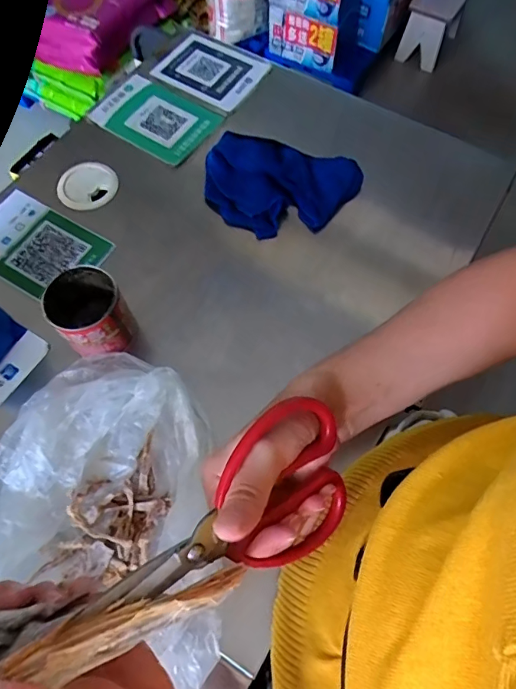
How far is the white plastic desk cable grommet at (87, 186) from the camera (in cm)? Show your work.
Endpoints: (56, 186), (119, 186)
Actual size: about 7.4 cm
Apparent size = 119 - 56 = 63 px
Focal length: about 450 px
Depth = focal length * actual size / apparent size = 450 * 7.4 / 63 = 52.9 cm
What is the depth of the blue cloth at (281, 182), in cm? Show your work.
Endpoints: (206, 156), (358, 193)
Actual size: about 17.7 cm
Apparent size = sqrt((358 - 206)^2 + (193 - 156)^2) = 156 px
Depth = focal length * actual size / apparent size = 450 * 17.7 / 156 = 51.1 cm
